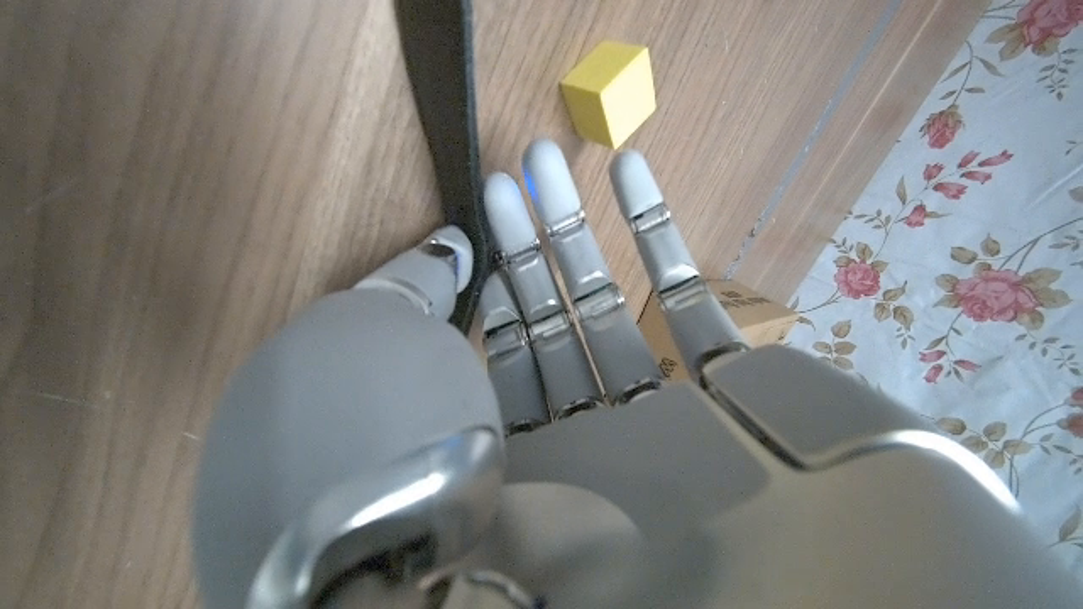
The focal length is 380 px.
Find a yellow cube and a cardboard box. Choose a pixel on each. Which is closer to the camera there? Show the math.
Yellow cube: pixel (606, 87), depth ≈ 14.8 cm
Cardboard box: pixel (765, 320), depth ≈ 29.2 cm
Compare the depths: 14.8 < 29.2
Closer: yellow cube
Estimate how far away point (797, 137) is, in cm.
31.9
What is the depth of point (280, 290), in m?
0.135
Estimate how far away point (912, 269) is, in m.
0.475
